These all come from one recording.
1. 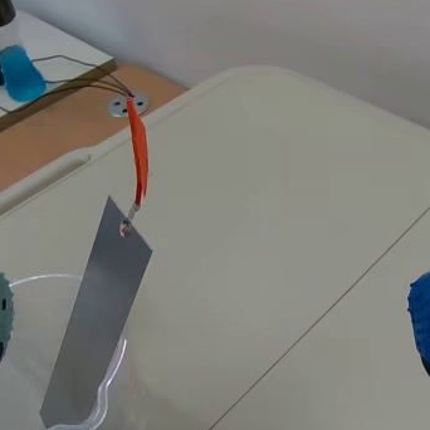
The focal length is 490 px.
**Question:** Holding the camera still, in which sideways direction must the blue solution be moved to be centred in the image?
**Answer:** right

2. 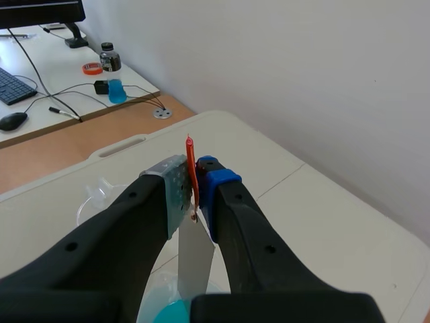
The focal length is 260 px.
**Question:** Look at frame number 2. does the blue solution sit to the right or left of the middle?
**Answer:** left

